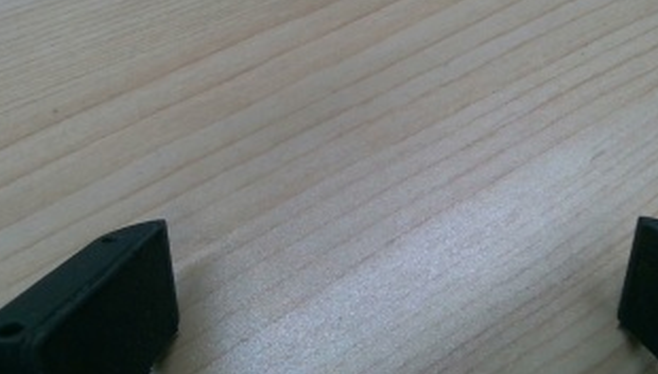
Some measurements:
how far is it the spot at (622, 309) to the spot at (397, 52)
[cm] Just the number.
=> 11.3
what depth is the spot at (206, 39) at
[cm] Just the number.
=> 18.2
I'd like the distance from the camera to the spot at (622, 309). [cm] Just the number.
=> 11.7
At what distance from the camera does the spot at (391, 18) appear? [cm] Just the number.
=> 18.3
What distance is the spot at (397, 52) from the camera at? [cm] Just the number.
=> 17.4
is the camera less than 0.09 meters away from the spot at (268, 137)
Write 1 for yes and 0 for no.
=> 0
